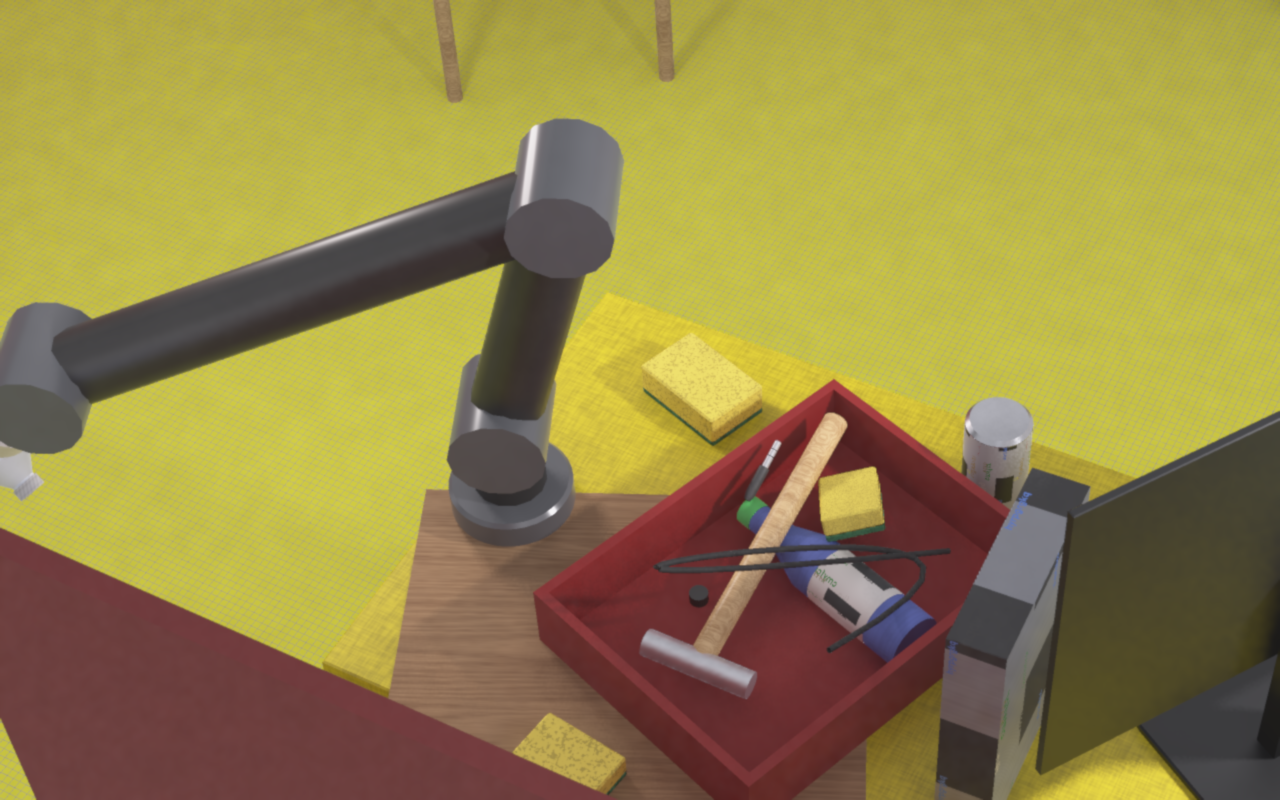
If I'm looking through this camera, how far away is the sponge at (573, 754)?
a) 7.0 ft
b) 3.6 ft
c) 13.6 ft
d) 26.3 ft
Answer:
a
Under 10 ft from the camera, the can at (998, 447)?
a) No
b) Yes
Answer:
b
How far is the point at (725, 718) from where the picture was taken?
a) 4.8 ft
b) 10.8 ft
c) 7.2 ft
Answer:
c
Estimate how far from the lens the cap at (698, 596) is.
a) 14.0 ft
b) 7.5 ft
c) 4.0 ft
d) 26.4 ft
Answer:
b
Which object has the greater depth, the point at (1267, 788) or the point at (882, 381)?
a) the point at (882, 381)
b) the point at (1267, 788)
Answer:
a
